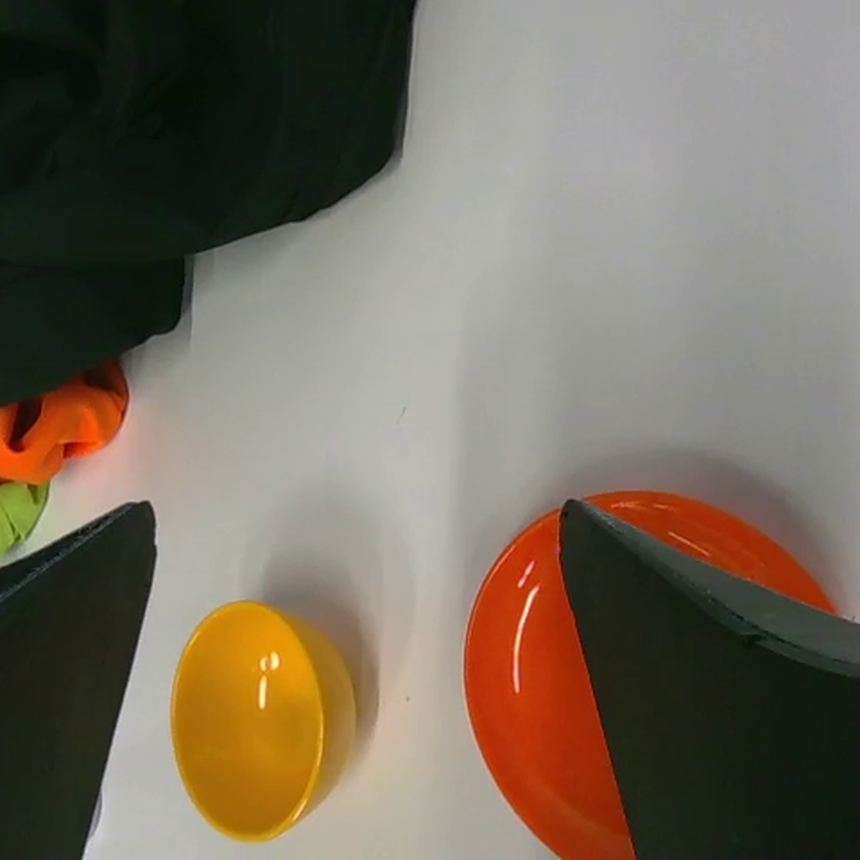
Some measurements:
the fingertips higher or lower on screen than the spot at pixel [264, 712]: higher
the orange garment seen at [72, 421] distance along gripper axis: 264 mm
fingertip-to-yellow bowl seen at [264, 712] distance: 277 mm
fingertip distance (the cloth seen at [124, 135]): 380 mm
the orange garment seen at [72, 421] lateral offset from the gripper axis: left 220 mm
